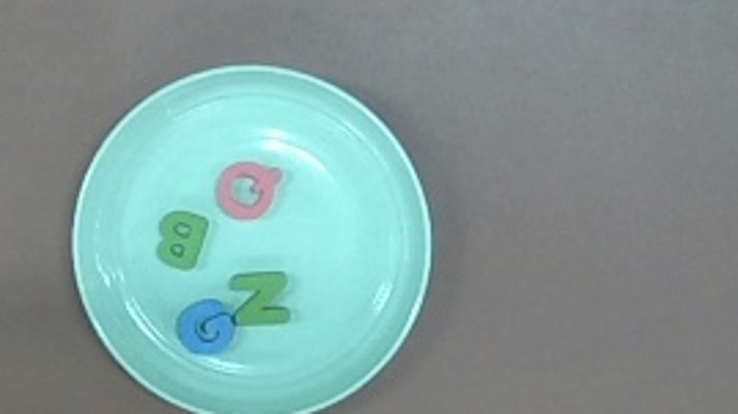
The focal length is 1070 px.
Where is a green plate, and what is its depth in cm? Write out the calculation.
Pixel: (251, 231)
Edges: (75, 244), (429, 244)
Size in the image = 429 − 75 = 354 px
Physical size ≈ 19.6 cm
Depth = focal length × physical size / size in the image = 1070 × 19.6 / 354 = 59.2 cm
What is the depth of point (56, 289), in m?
0.62
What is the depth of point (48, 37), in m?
0.59
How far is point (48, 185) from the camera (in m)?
0.61
